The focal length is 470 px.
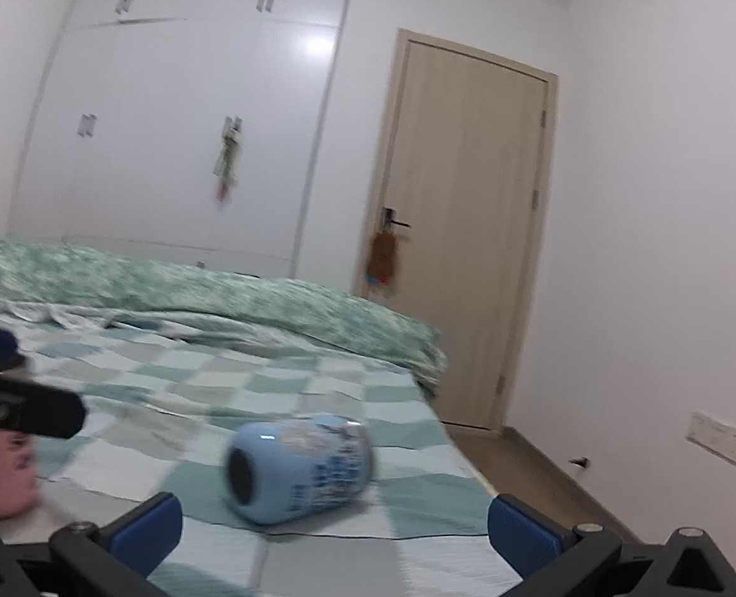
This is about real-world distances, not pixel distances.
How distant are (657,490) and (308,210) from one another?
1924 mm

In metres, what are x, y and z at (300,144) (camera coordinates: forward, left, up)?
(2.276, 0.326, 0.791)

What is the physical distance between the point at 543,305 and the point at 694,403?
119.4 cm

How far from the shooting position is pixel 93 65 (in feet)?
7.072

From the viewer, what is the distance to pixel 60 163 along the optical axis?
2.162m

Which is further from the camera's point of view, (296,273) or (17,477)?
(296,273)

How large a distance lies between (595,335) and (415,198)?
1.093m

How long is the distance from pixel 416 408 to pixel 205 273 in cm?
74.4

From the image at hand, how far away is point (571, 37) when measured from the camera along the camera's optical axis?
7.539ft

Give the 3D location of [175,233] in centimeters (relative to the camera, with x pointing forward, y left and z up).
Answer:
(223.2, 96.4, 35.6)

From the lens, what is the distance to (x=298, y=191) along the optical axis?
2.282 meters

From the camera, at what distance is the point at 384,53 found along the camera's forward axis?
2.299m

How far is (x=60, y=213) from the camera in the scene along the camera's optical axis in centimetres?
217.0

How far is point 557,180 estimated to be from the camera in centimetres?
234.7

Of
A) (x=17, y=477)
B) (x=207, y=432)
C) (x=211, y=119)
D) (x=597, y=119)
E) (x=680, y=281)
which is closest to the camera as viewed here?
(x=17, y=477)

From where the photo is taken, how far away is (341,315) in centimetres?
116.2

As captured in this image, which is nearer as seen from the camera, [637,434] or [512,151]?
[637,434]

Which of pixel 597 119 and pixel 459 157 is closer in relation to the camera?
pixel 597 119

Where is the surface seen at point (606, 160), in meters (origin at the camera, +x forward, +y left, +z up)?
(1.886, -1.078, 0.670)

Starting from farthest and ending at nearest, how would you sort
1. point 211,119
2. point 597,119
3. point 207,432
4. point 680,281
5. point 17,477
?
point 211,119 > point 597,119 > point 680,281 > point 207,432 > point 17,477

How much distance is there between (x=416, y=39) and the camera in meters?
2.309

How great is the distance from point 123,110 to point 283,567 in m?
2.616

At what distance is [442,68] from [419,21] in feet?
1.091
